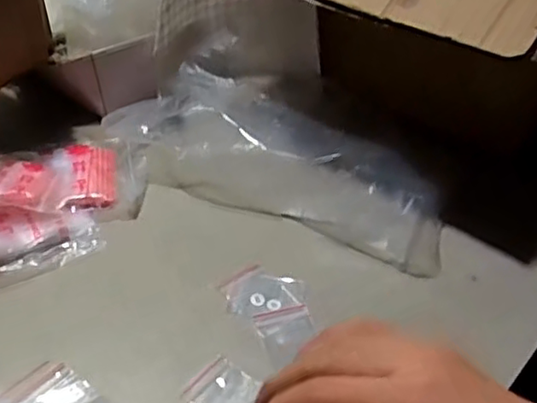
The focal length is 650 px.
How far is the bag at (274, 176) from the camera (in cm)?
54.5
